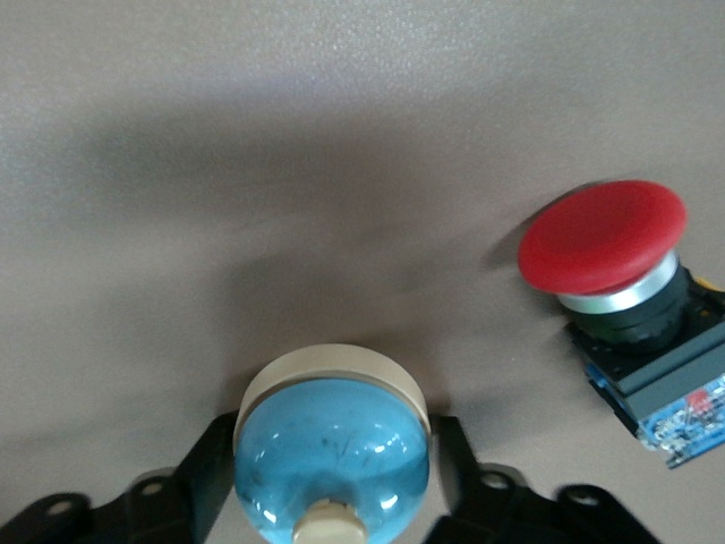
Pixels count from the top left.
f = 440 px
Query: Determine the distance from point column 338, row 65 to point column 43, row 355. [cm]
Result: 12.2 cm.
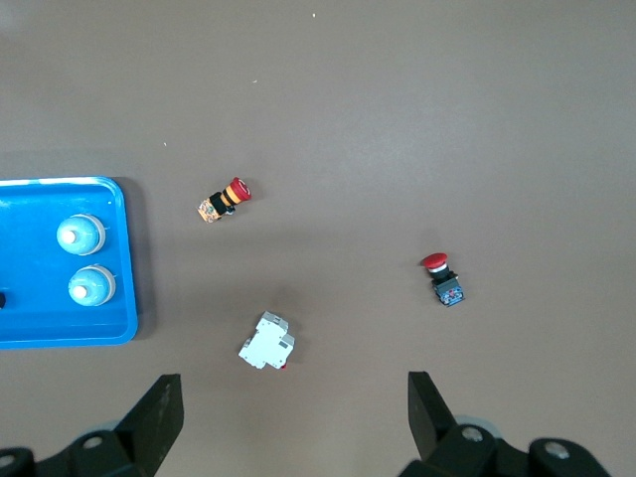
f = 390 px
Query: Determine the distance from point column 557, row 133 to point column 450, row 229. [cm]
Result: 21.2 cm.
